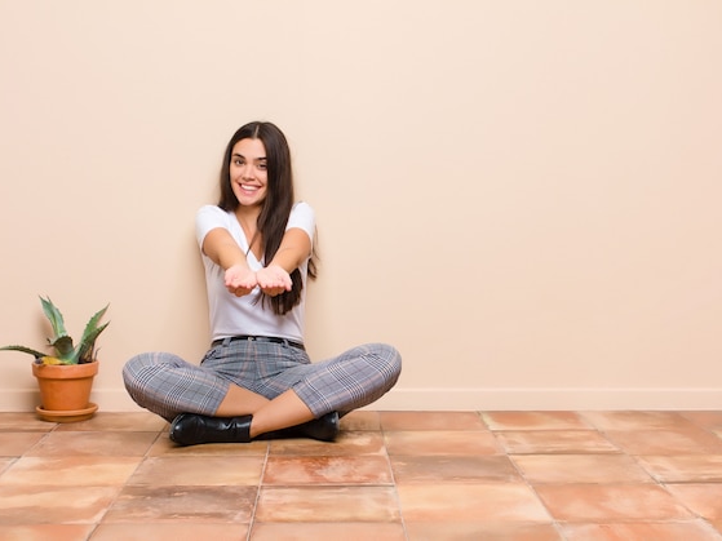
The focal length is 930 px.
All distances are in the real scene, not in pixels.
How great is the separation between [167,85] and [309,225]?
2.15 feet

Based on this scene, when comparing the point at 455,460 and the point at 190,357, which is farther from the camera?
the point at 190,357

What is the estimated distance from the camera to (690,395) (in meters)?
3.18

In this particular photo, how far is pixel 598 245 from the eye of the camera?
10.3ft

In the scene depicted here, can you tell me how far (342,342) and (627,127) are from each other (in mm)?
1200

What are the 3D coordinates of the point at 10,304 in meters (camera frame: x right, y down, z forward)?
(-1.14, 0.11, 3.04)

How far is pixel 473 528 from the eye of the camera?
1924 millimetres

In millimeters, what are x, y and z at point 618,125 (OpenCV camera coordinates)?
(864, -486, 3101)

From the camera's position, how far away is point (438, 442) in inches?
105

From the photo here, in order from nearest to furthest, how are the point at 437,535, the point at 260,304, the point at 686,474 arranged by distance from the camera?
the point at 437,535 < the point at 686,474 < the point at 260,304

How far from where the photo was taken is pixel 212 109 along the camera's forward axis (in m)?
3.01

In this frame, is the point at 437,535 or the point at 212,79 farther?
the point at 212,79

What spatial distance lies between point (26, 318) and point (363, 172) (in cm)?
120

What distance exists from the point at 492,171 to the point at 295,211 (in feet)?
2.22

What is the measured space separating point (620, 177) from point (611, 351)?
595 millimetres

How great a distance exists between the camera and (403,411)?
122 inches

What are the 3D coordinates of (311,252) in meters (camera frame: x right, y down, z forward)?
(-0.16, -0.06, 3.05)

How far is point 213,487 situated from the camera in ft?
7.20

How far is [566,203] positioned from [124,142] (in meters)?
1.47

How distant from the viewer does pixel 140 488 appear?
2.19 m

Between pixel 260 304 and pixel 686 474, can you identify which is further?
pixel 260 304

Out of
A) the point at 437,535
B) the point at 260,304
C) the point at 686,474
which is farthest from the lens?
the point at 260,304

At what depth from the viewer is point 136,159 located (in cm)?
301
